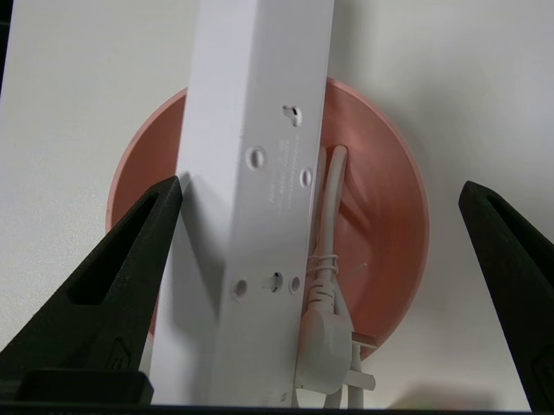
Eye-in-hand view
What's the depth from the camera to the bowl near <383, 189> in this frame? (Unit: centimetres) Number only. 21.0
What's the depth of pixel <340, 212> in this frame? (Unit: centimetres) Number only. 23.8
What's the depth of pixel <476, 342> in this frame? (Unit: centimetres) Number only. 25.0
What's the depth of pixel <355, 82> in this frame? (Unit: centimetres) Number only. 26.3
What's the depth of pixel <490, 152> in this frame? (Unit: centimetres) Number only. 26.3
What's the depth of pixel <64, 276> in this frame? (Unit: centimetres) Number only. 24.1
